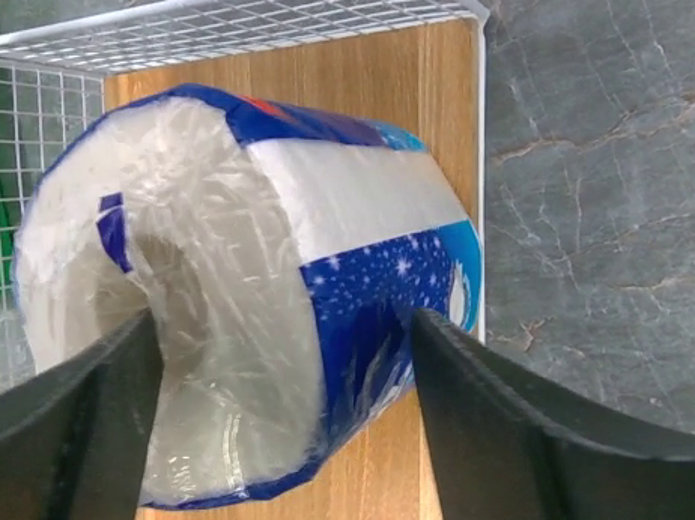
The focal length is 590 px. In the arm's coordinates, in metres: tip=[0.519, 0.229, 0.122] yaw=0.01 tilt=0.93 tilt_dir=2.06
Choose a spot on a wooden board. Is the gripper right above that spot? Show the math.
Wooden board: at (418, 511)
Spot straight below the gripper: (287, 322)
Offset right in the image ≈ 0.001 m
Offset up in the image ≈ -0.094 m
Image right, in the arm's axes = (cos(yaw), sin(yaw)) = (cos(0.01), sin(0.01)) = (1.000, 0.010)
Image up, in the arm's axes = (-sin(yaw), cos(yaw)) = (-0.010, 1.000)
Move = offset right × image right + offset up × image up = 0.001 × (1.000, 0.010) + (-0.094) × (-0.010, 1.000) = (0.002, -0.094) m
New position = tip + move = (0.519, 0.229) + (0.002, -0.094) = (0.521, 0.135) m
Distance to move = √(0.002² + (-0.094)²) = 0.094 m
Lined up (within 0.02 m)? 0.094 ≥ 0.02, so no
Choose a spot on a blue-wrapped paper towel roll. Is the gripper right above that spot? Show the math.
Blue-wrapped paper towel roll: at (270, 301)
Spot straight below the gripper: (287, 322)
Offset right in the image ≈ 0.010 m (measured parallel to the ground, though from here the point appears left of the landing spot)
Offset up in the image ≈ 0.010 m
Image right, in the arm's axes = (cos(yaw), sin(yaw)) = (cos(0.01), sin(0.01)) = (1.000, 0.010)
Image up, in the arm's axes = (-sin(yaw), cos(yaw)) = (-0.010, 1.000)
Move = offset right × image right + offset up × image up = 0.010 × (1.000, 0.010) + 0.010 × (-0.010, 1.000) = (0.010, 0.010) m
New position = tip + move = (0.519, 0.229) + (0.010, 0.010) = (0.529, 0.239) m
Distance to move = √(0.010² + 0.010²) = 0.014 m
Lined up (within 0.02 m)? 0.014 < 0.02, so yes
